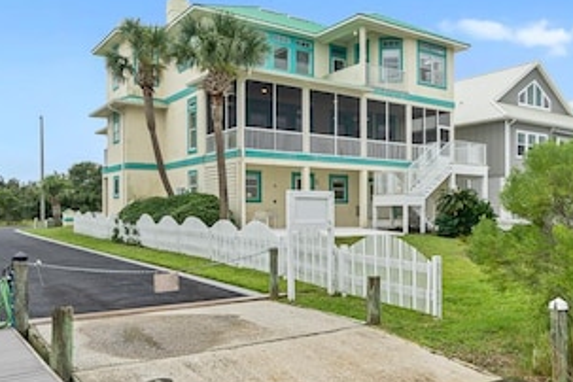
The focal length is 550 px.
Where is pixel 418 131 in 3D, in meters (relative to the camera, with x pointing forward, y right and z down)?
(28.52, 7.05, -3.19)

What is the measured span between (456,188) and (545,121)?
22.7 ft

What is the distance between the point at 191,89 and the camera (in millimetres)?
26903

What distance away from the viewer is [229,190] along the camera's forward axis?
23948 millimetres

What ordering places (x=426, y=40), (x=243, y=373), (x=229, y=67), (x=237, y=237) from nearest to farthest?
(x=243, y=373)
(x=237, y=237)
(x=229, y=67)
(x=426, y=40)

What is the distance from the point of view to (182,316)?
9913 millimetres

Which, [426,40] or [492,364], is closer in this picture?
[492,364]

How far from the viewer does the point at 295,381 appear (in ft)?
21.4

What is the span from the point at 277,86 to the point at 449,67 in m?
9.05

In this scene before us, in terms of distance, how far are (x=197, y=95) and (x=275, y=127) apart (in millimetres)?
4311

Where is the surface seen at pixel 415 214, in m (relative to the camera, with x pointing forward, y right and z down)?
(24.65, 5.93, 1.08)

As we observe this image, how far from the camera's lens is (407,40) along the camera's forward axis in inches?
1023

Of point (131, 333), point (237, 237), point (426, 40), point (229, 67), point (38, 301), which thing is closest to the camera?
point (131, 333)

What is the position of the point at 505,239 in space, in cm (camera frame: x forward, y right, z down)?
(675, 285, 63)

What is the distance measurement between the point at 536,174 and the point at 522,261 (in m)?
1.12

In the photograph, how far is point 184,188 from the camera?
91.4 ft

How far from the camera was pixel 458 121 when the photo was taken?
27296mm

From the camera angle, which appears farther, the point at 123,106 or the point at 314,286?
the point at 123,106

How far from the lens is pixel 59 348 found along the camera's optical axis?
638 centimetres

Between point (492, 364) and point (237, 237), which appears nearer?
point (492, 364)

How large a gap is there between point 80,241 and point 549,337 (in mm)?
25797

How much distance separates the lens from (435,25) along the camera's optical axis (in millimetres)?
27995

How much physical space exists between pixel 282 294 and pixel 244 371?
193 inches
